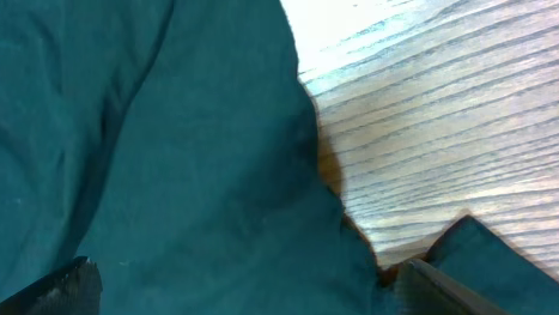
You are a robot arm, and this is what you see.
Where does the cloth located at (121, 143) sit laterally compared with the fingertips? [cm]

left: 9.5

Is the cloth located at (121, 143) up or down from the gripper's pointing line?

down

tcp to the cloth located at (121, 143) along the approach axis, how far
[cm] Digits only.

19.1

